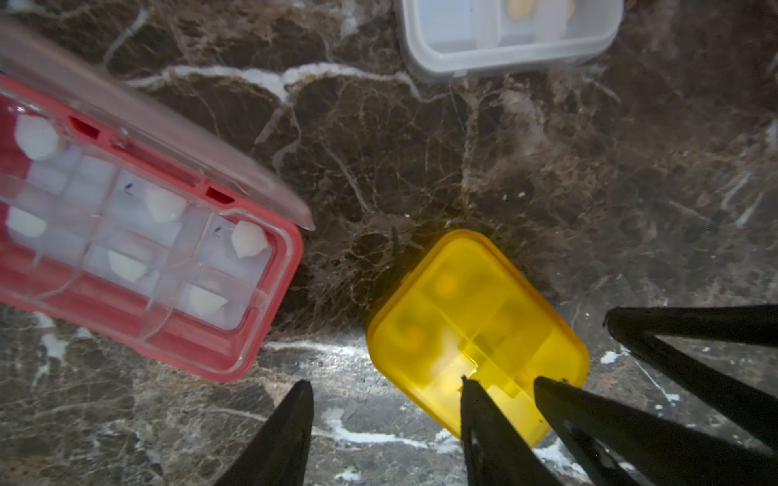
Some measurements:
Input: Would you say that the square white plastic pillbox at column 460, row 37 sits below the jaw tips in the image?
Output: no
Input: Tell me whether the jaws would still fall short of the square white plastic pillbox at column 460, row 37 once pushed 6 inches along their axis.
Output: no
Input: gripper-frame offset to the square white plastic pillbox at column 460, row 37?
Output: right by 3.2 centimeters; up by 10.9 centimeters; forward by 8.0 centimeters
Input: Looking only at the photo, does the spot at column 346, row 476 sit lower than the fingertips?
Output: yes
